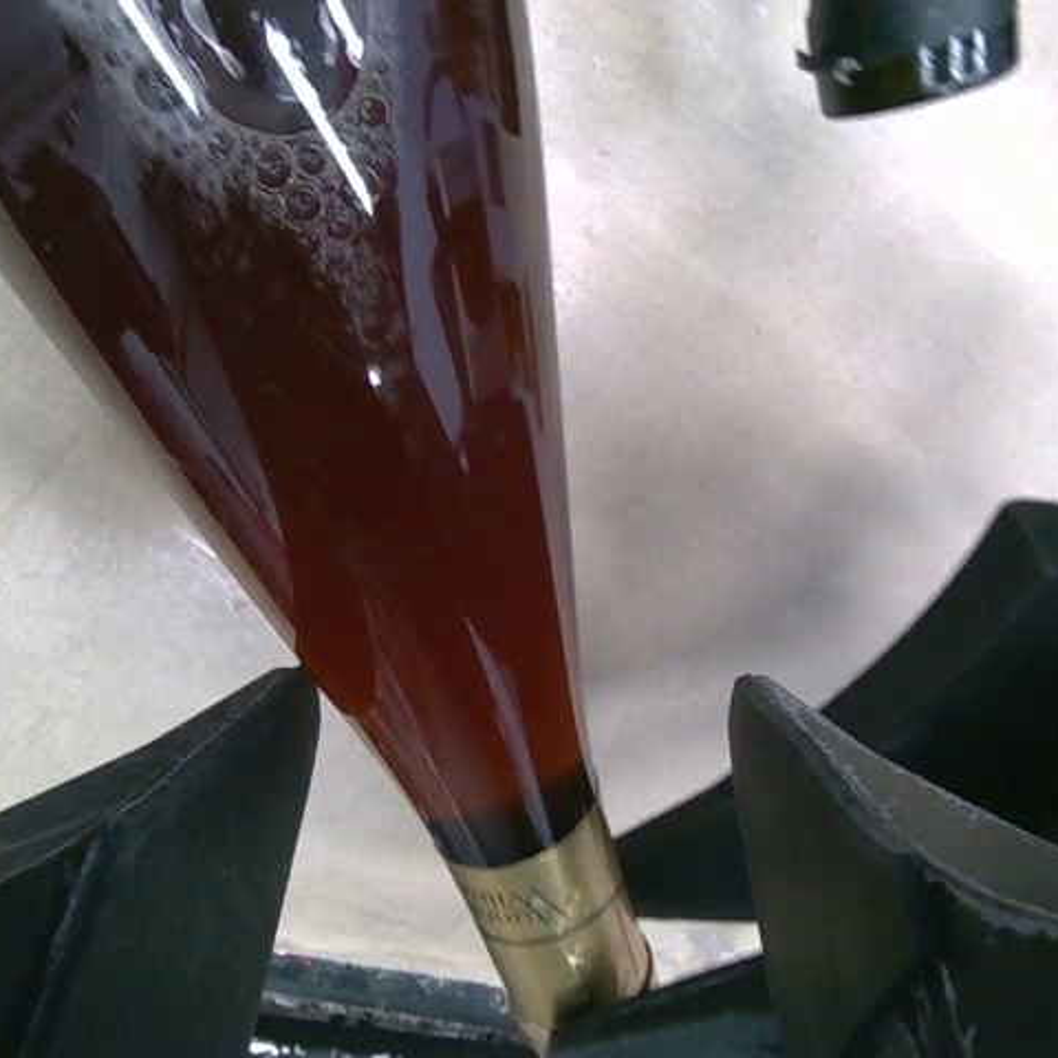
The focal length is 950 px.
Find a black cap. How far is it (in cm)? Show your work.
Pixel: (904, 54)
Endpoints: (801, 59), (1017, 59)
Apparent span = 1017 - 801 = 216 px
Physical span ≈ 3.0 cm
Distance = focal length · physical span / apparent span = 950 · 3.0 / 216 = 13.2 cm
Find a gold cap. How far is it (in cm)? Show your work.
Pixel: (554, 915)
Endpoints: (491, 960), (628, 905)
Apparent span = √((628 - 491)² + (960 - 905)²) = 148 px
Physical span ≈ 2.6 cm
Distance = focal length · physical span / apparent span = 950 · 2.6 / 148 = 16.7 cm
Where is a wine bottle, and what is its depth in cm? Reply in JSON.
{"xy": [243, 170], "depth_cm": 9.4}
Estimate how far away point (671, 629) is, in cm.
23.9
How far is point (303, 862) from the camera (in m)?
0.23
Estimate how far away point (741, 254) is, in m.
0.21
